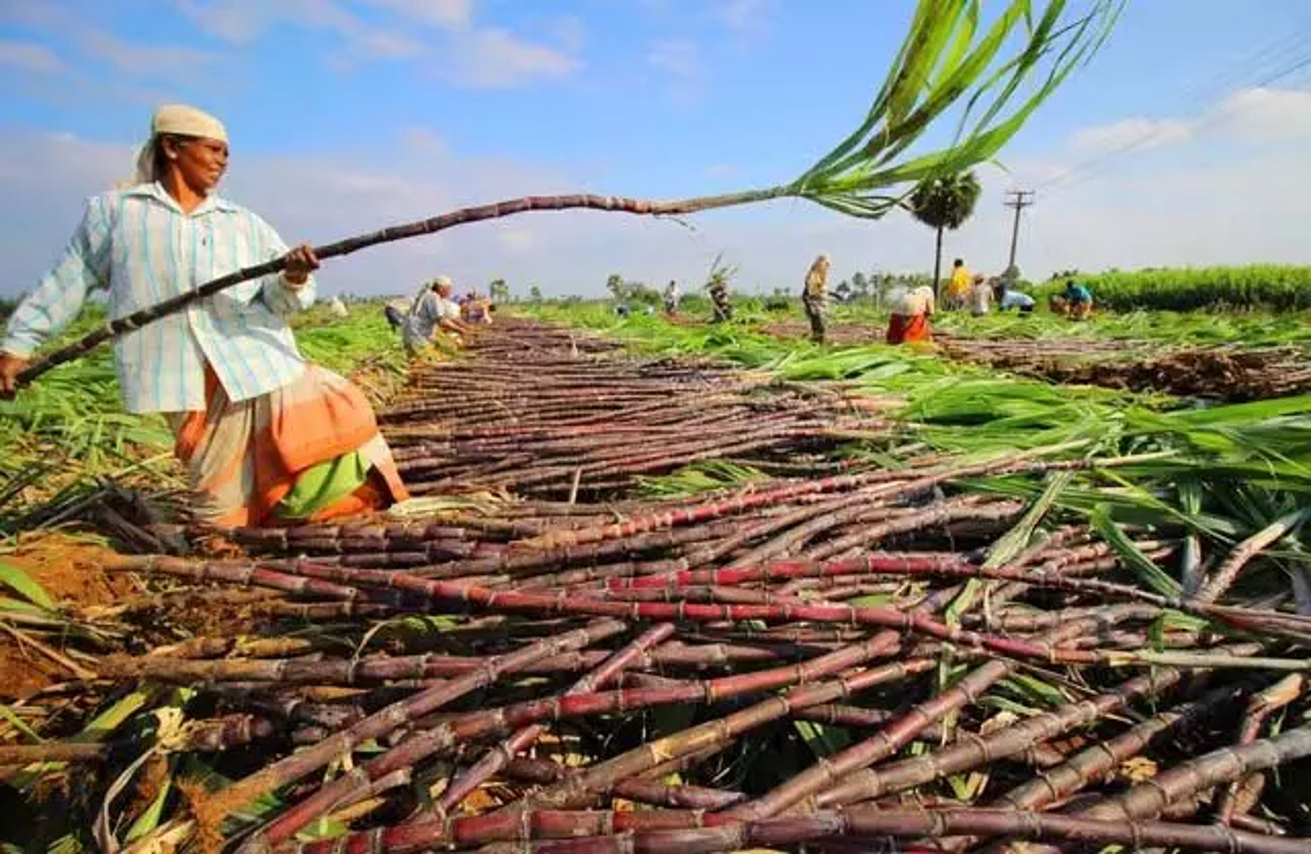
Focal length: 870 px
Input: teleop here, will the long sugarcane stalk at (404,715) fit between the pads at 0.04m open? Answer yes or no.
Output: yes
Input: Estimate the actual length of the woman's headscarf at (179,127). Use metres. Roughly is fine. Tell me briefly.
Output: 0.3m.
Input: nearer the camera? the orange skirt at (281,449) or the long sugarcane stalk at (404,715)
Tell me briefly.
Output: The long sugarcane stalk, by the look of it.
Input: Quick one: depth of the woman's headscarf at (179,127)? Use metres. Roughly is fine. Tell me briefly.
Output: Estimated at 2.1m.
